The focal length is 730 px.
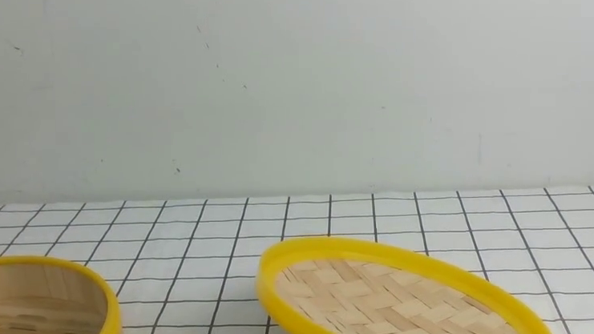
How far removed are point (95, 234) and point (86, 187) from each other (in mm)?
92

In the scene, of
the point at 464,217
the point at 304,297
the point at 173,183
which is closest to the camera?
the point at 304,297

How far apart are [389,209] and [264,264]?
0.29 m

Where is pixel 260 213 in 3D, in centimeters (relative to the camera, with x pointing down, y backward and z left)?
(5.2, -80.2, 4.0)

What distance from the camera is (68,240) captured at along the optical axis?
771 mm

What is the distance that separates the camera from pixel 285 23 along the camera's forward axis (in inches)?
29.29

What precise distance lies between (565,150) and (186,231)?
0.41 metres

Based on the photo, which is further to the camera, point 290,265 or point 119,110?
point 119,110

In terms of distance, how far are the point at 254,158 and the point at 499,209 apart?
27.2cm

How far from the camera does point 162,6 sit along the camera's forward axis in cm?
75.2

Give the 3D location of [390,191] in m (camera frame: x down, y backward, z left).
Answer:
(0.027, -0.816, -0.106)

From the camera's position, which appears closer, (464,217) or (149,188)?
(464,217)

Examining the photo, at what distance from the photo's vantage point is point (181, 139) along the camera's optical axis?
0.82 m

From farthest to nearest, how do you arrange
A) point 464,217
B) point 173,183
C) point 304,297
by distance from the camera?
point 173,183
point 464,217
point 304,297

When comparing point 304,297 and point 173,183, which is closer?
point 304,297

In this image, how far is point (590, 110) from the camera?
2.480 ft

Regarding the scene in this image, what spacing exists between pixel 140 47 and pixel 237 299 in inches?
11.75

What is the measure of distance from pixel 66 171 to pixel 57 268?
0.28 meters

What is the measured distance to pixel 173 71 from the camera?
0.78 m

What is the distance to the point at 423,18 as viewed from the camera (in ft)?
2.39

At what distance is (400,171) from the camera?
80.4 centimetres

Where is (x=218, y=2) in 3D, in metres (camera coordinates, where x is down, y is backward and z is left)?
(-0.164, -0.743, 0.079)

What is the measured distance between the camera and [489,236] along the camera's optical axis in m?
0.71
